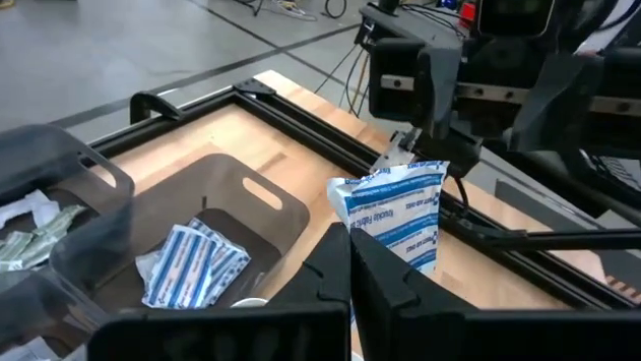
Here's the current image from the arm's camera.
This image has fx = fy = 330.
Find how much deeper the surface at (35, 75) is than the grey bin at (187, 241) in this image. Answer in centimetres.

126 centimetres

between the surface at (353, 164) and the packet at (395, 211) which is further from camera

the surface at (353, 164)

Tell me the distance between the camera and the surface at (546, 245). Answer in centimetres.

48 centimetres

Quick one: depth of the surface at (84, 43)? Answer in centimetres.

191 centimetres

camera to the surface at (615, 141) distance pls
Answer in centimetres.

18 centimetres

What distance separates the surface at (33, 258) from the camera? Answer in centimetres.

29 centimetres

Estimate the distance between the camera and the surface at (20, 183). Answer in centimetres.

32 centimetres

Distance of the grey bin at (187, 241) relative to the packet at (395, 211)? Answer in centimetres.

27 centimetres

